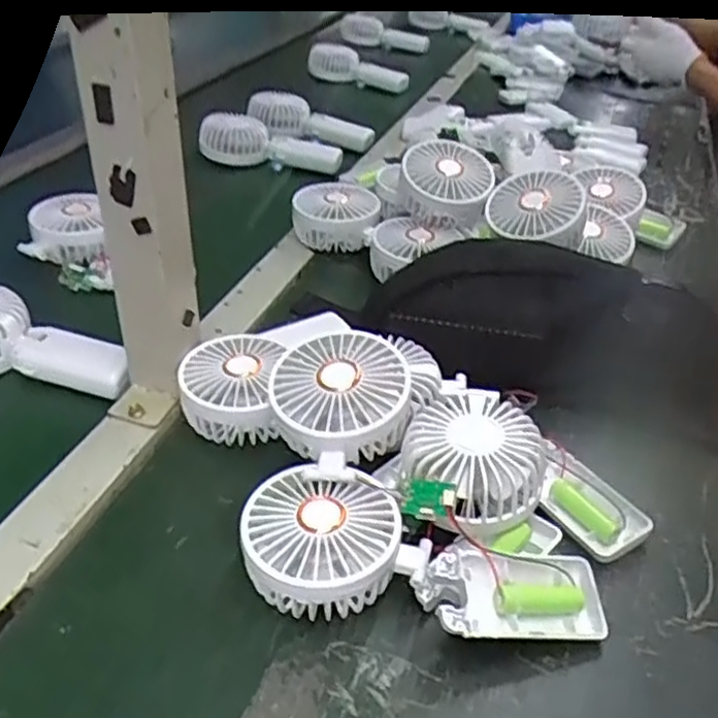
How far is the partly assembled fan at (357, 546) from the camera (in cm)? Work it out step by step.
Edge pixels: (238, 528), (591, 567)
True span ≈ 19.9 cm
Span in pixels = √((591 − 238)² + (567 − 528)²) = 355 px
Focal length ≈ 730 px
Distance from the camera = focal length × true span / span in pixels = 730 × 19.9 / 355 = 40.9 cm
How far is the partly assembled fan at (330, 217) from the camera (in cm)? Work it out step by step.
Edge pixels: (291, 217), (380, 217)
True span ≈ 9.1 cm
Span in pixels = 380 − 291 = 89 px
Distance from the camera = focal length × true span / span in pixels = 730 × 9.1 / 89 = 74.6 cm
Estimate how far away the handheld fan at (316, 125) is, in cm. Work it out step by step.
Edge pixels: (247, 105), (375, 134)
True span ≈ 18.0 cm
Span in pixels = √((375 − 247)² + (134 − 105)²) = 131 px
Distance from the camera = focal length × true span / span in pixels = 730 × 18.0 / 131 = 100.3 cm
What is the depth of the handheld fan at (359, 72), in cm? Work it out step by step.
Edge pixels: (308, 58), (408, 76)
True span ≈ 17.8 cm
Span in pixels = √((408 − 308)² + (76 − 58)²) = 102 px
Distance from the camera = focal length × true span / span in pixels = 730 × 17.8 / 102 = 127.4 cm
